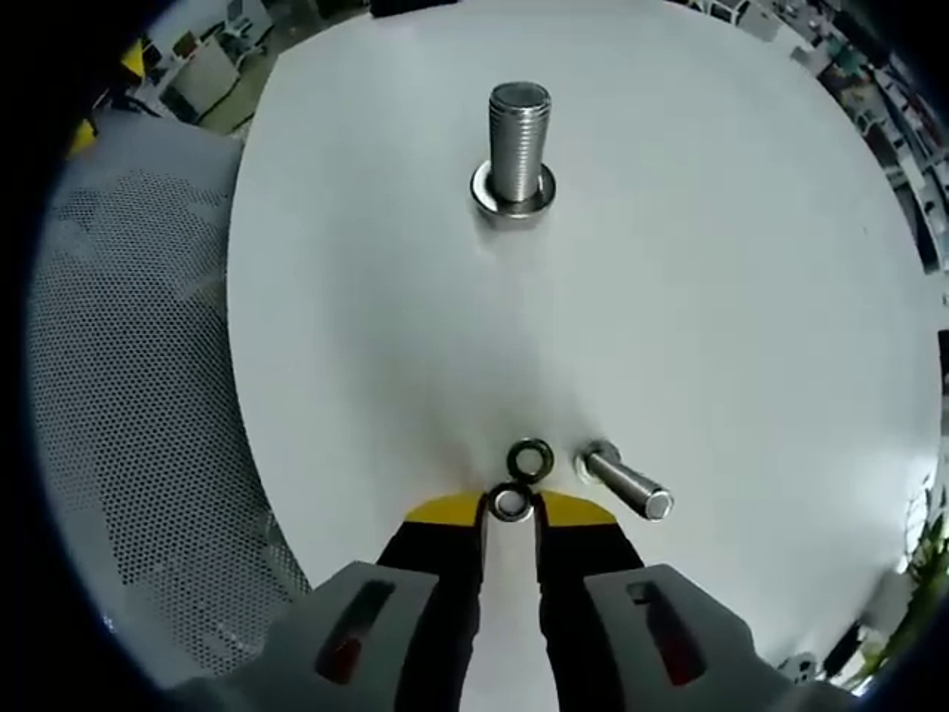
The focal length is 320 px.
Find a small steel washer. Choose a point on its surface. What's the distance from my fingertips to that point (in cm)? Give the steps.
Where the fingertips would meet: at (524, 486), depth: about 12.8 cm
Small steel washer: at (531, 444), depth: about 12.1 cm
Ahead = object depth - fingertip depth = 12.1 - 12.8 = -0.7 cm
Right of the fingertips: about 0.2 cm
Down from the fingertips: about -2.1 cm
Distance = sqrt(ahead^2 + right^2 + down^2) = sqrt((-0.7)^2 + 0.2^2 + (-2.1)^2) = 2.2 cm
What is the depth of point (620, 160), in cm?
13.7
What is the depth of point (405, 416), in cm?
12.3
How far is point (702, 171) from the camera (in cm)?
13.8
